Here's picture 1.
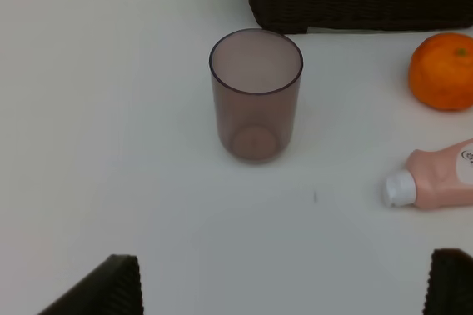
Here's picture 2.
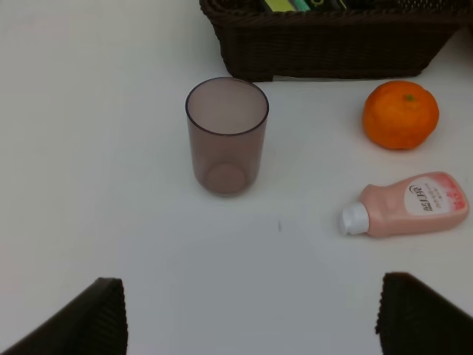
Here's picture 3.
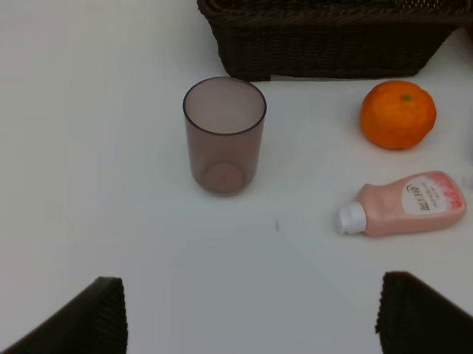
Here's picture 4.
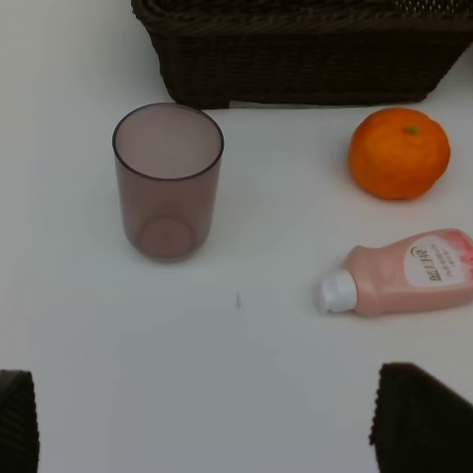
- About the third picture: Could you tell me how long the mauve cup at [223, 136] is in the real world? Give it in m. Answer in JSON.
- {"estimate_m": 0.110}
